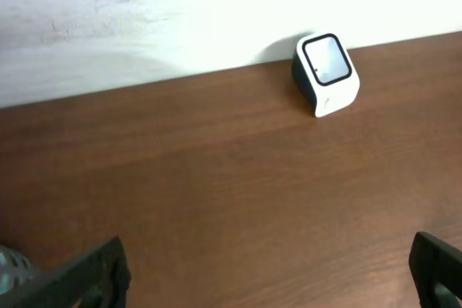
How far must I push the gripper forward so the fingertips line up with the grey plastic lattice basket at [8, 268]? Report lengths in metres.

I'd say 0.158 m.

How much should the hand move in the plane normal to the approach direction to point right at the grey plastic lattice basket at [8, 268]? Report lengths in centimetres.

Shift 29.3 cm left and 19.0 cm down.

